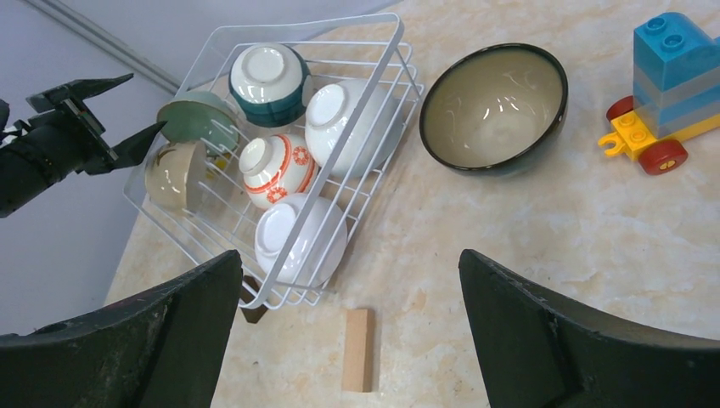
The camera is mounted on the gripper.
Relative to the jaws, the side-to-side position of the dark bowl located at (x=496, y=99) is 135 millimetres to the right.
In the photo, the beige bowl located at (x=176, y=165) is found to the left of the gripper.
The distance between the camera and the beige bowl located at (x=176, y=165) comes out to 490 millimetres.
Depth-wise, along the approach, the dark bowl located at (x=496, y=99) lies in front of the fingers by 224 millimetres.
